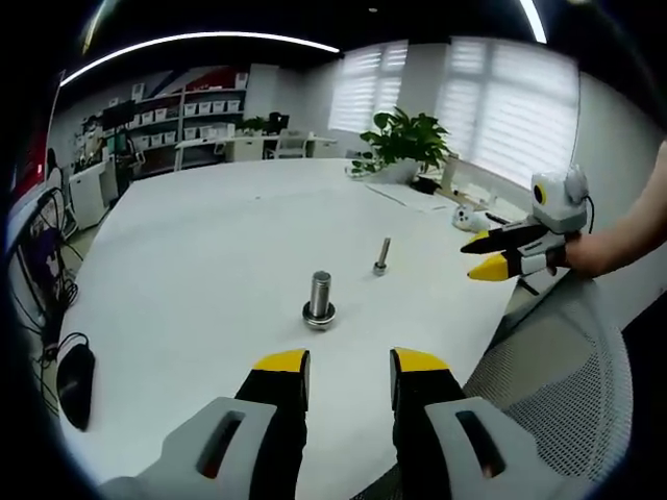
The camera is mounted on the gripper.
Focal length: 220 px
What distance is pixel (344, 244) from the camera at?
0.409 metres
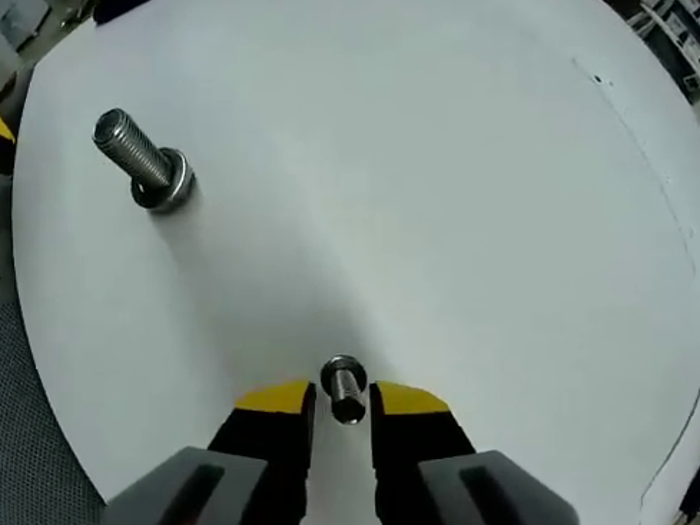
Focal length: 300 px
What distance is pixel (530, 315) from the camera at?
0.148 metres
